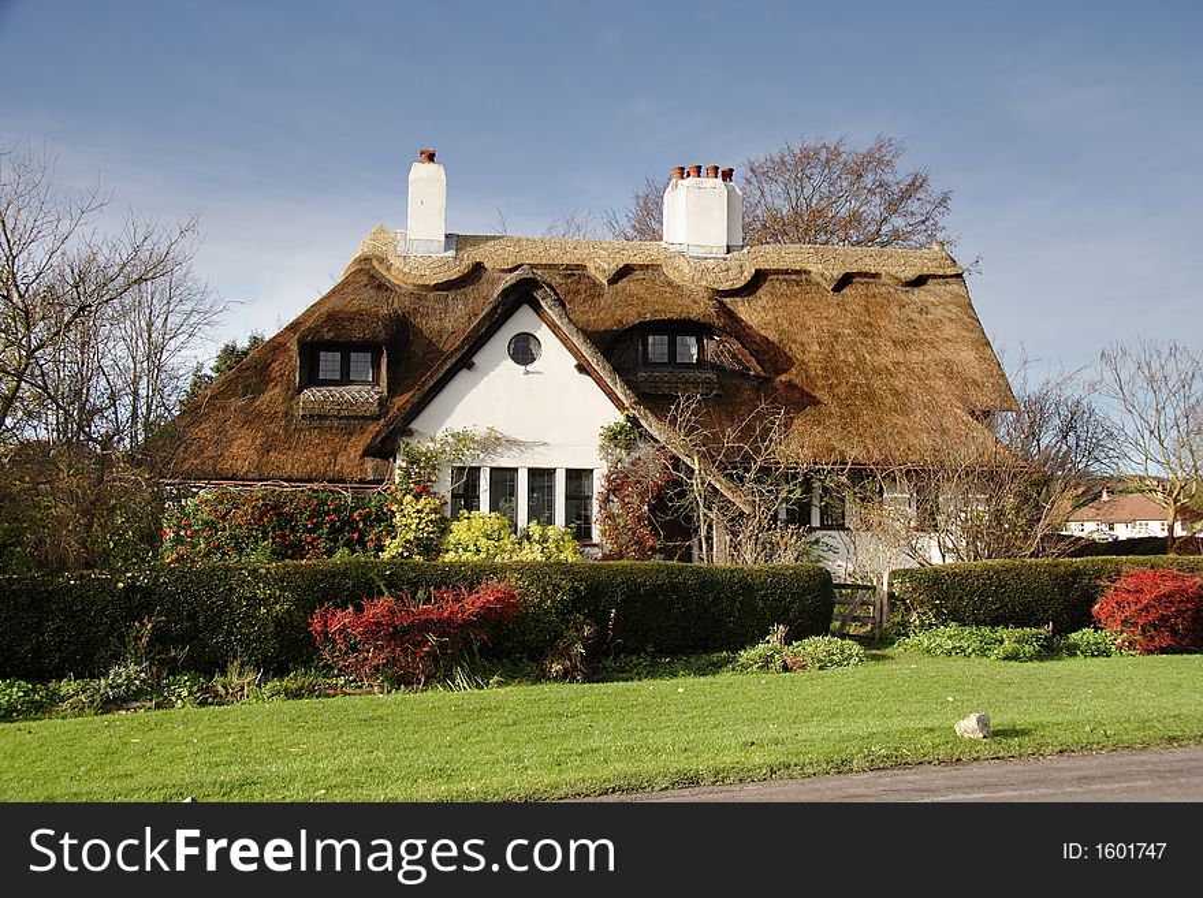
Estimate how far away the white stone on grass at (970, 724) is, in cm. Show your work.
Edge pixels: (953, 727), (992, 727)
Real size ≈ 35.1 cm
Size in pixels = 992 - 953 = 39 px
Focal length ≈ 1030 px
Depth = focal length × real size / size in pixels = 1030 × 35.1 / 39 = 927.0 cm
